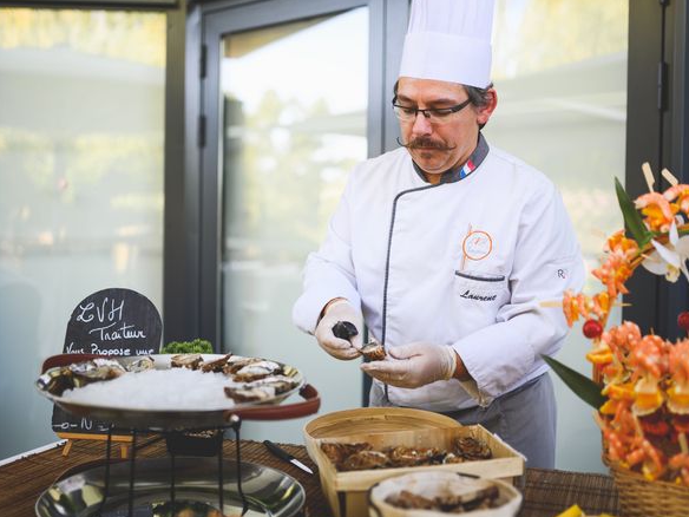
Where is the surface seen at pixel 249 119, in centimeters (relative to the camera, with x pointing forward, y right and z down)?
(373, -46, -68)

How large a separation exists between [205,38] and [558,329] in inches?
99.0

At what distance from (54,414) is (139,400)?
0.75 metres

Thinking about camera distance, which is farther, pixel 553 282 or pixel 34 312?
pixel 34 312

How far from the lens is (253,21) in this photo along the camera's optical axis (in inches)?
139

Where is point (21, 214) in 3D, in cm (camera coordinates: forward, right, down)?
(394, -166, -23)

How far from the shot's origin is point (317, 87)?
11.6 ft

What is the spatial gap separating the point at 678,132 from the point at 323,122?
1.60 m

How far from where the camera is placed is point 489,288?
2.00 m

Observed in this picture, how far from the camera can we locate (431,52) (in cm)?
206

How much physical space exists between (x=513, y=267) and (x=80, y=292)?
2.63 metres

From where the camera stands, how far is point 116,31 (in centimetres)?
381

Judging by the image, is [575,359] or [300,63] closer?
[575,359]

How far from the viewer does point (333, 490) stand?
4.11 feet

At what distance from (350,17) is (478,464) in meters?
2.54

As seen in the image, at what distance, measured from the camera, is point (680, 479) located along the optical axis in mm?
1145

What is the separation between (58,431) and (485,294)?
3.64 ft

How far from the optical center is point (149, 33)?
379 cm

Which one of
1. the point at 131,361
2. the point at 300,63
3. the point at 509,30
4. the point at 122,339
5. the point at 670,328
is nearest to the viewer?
the point at 131,361

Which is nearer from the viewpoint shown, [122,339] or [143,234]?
[122,339]

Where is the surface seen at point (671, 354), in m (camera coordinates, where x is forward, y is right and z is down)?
(1.11, 0.48, 0.14)

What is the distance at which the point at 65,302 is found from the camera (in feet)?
13.0

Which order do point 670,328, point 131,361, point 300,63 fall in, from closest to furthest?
1. point 131,361
2. point 670,328
3. point 300,63
